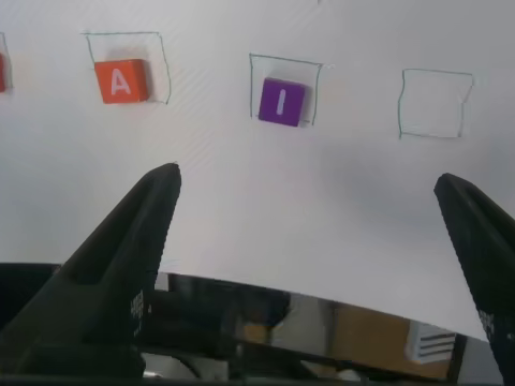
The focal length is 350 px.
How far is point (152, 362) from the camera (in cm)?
35.9
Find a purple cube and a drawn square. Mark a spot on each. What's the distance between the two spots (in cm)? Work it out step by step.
Purple cube: at (281, 91), depth ≈ 24.7 cm
Drawn square: at (437, 90), depth ≈ 25.3 cm
Offset in the image plane ≈ 11.3 cm
Depth offset = 25.3 - 24.7 = 0.6 cm
Total distance = √(offset in the image plane² + depth offset²) = √(11.3² + 0.6²) = 11.3 cm
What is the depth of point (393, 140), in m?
0.269
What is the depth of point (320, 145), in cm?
27.5
